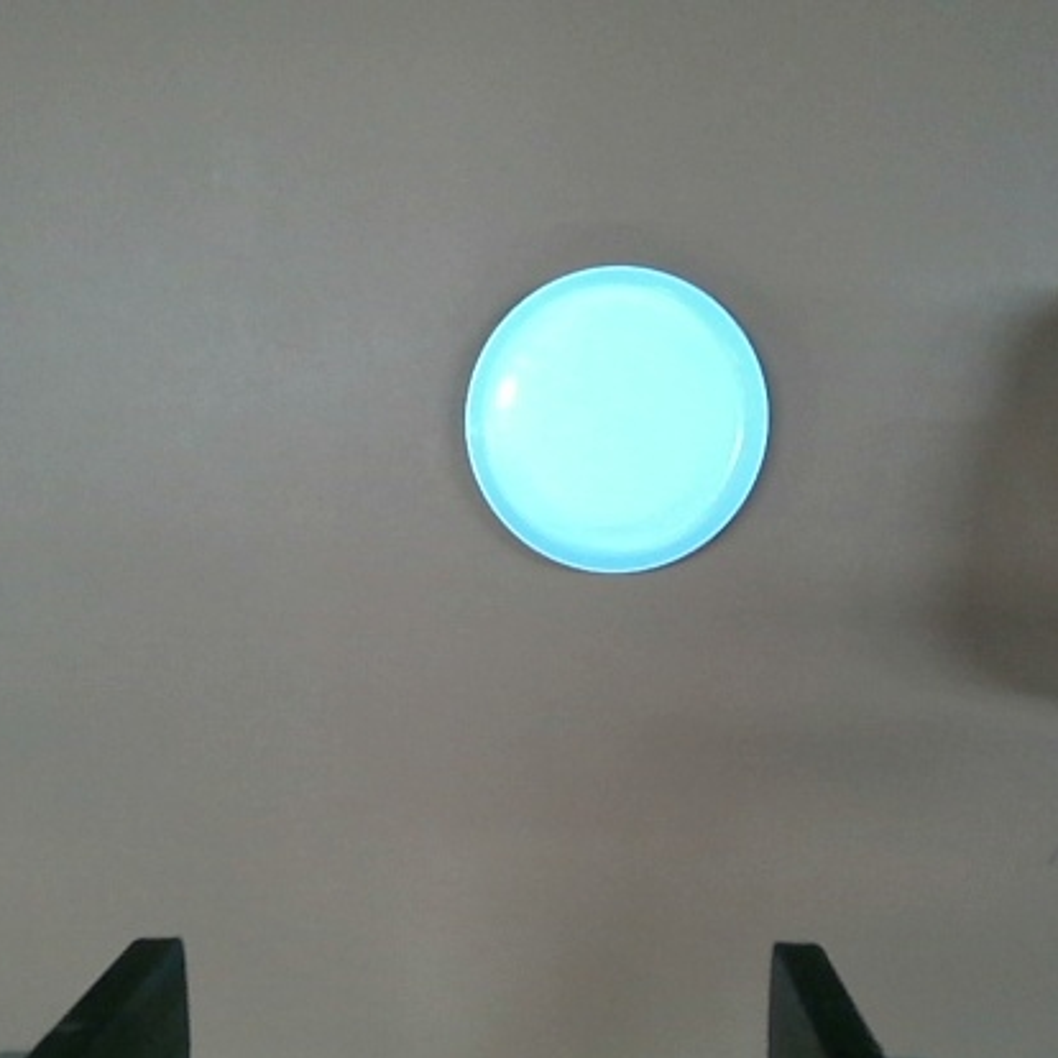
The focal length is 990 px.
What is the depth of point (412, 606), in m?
0.652
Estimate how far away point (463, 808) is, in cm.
67.4
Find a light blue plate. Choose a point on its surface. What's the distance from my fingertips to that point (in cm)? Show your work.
Where the fingertips would meet: at (477, 998), depth ≈ 16.4 cm
Light blue plate: at (619, 407), depth ≈ 61.8 cm
Ahead = object depth - fingertip depth = 61.8 - 16.4 = 45.4 cm
Right of the fingertips ≈ 6.0 cm
Down from the fingertips ≈ -19.7 cm
Total distance = √(ahead² + right² + down²) = √(45.4² + 6.0² + (-19.7)²) = 49.9 cm
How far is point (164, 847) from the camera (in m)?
0.689
